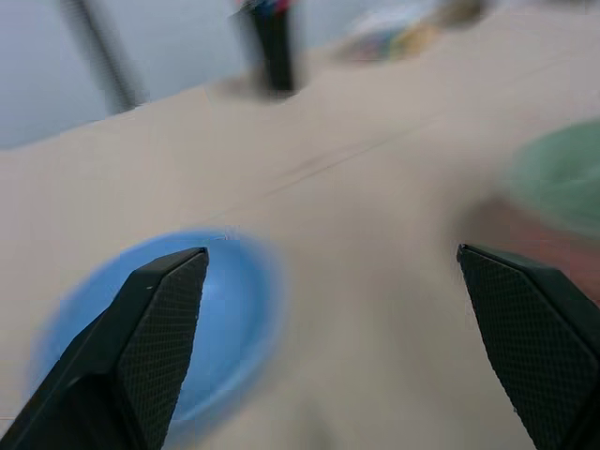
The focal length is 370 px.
Let me know how far beyond the spot at pixel x=403, y=25 the spot at pixel x=82, y=78 sits along the viewing direction. A rough figure will do.
About 185 millimetres
How far is the spot at pixel x=82, y=78 located from the spot at pixel x=403, y=25? A rough figure will do.
About 658 millimetres
How far is the spot at pixel x=474, y=258 from me, looking through this camera? A rough figure will do.
About 94 millimetres
